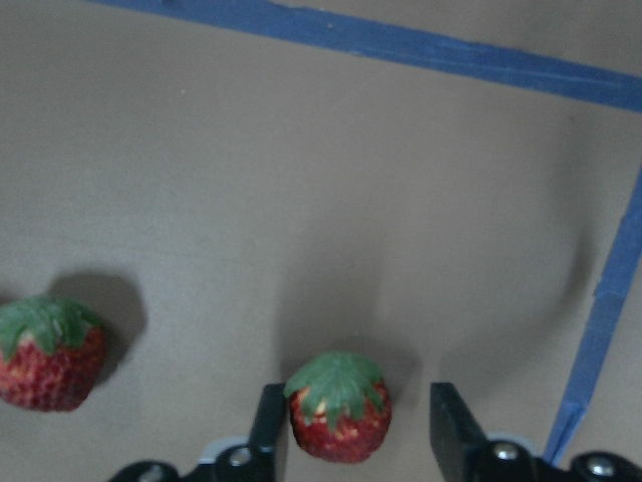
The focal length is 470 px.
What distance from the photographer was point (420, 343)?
0.154m

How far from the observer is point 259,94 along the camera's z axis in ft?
0.448

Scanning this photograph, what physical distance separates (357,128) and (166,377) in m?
0.102

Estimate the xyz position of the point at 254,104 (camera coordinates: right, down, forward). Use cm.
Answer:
(-2.0, -4.0, 13.7)

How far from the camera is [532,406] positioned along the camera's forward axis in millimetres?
160

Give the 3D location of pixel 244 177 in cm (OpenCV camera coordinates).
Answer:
(-2.4, -2.0, 14.2)

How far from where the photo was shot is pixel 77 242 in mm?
145

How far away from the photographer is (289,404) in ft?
0.454

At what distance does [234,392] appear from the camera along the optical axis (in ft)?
0.514

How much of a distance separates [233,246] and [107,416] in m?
0.074

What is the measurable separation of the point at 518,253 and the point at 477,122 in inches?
1.71

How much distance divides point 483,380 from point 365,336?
43 millimetres

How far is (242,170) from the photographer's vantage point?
0.463ft

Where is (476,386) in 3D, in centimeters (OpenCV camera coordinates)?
(5.2, 4.9, 15.8)

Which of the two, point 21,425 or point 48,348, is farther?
point 21,425

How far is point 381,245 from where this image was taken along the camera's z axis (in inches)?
5.78

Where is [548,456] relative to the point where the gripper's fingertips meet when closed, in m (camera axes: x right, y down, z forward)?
(0.068, 0.018, 0.004)

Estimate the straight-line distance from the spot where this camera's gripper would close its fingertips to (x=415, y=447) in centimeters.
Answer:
2.5

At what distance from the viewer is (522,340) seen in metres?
0.154

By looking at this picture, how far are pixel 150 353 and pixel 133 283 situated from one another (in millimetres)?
24

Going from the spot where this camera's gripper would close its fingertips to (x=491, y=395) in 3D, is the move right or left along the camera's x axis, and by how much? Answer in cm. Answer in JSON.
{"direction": "right", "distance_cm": 4.5}

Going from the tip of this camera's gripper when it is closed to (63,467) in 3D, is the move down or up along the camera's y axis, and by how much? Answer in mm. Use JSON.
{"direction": "down", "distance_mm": 21}

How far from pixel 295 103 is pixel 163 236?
0.058m

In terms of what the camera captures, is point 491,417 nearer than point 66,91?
No
